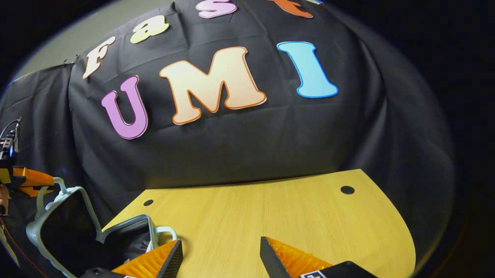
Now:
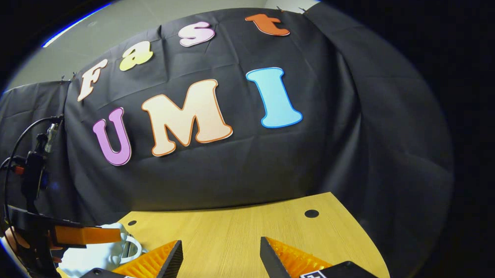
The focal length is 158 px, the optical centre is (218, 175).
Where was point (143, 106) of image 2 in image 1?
[161, 73]
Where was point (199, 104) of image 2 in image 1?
[228, 69]
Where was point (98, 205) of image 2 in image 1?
[109, 185]
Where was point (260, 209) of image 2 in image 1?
[294, 184]
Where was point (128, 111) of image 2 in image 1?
[143, 79]
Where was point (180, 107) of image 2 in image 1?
[206, 72]
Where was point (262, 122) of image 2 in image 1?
[298, 91]
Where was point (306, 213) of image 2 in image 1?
[341, 189]
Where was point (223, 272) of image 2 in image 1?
hidden
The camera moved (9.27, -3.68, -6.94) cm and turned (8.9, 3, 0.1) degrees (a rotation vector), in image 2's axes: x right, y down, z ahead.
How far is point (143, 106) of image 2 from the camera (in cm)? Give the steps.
In image 1: (161, 73)
Lens distortion: too large to triangulate
Depth ≈ 66.3 cm
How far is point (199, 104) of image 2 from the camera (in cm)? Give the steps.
In image 1: (228, 69)
Lens distortion: too large to triangulate
Depth ≈ 62.5 cm
